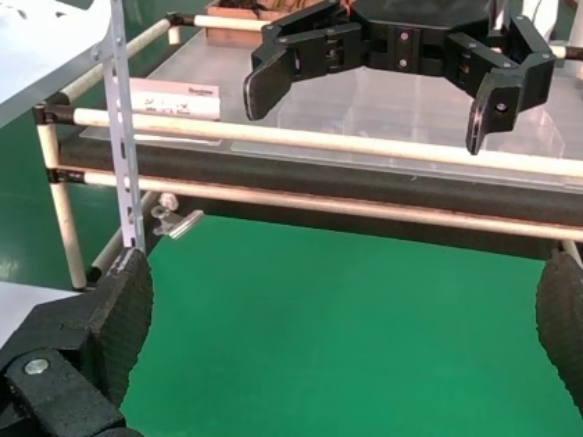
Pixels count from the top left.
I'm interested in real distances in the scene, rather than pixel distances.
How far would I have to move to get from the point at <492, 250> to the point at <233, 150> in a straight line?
Roughly 43.6 centimetres

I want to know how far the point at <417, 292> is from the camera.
Roughly 73.6 centimetres

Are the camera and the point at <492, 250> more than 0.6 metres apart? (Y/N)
Y

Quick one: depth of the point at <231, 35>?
Roughly 152.6 centimetres

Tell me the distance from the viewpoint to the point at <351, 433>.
Roughly 55.5 centimetres

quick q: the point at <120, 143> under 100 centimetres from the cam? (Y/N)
Y

